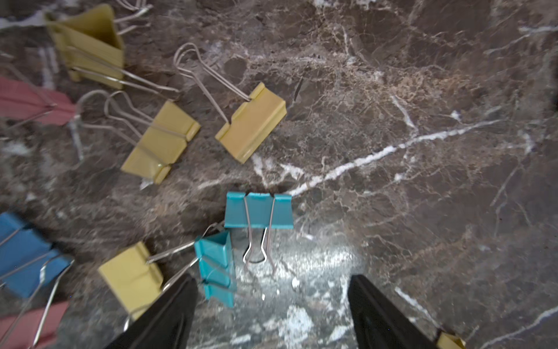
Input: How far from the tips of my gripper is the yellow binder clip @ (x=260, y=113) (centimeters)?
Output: 10.1 cm
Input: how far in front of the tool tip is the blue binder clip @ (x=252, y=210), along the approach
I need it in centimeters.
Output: 5.8 cm
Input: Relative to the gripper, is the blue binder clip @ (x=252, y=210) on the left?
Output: yes
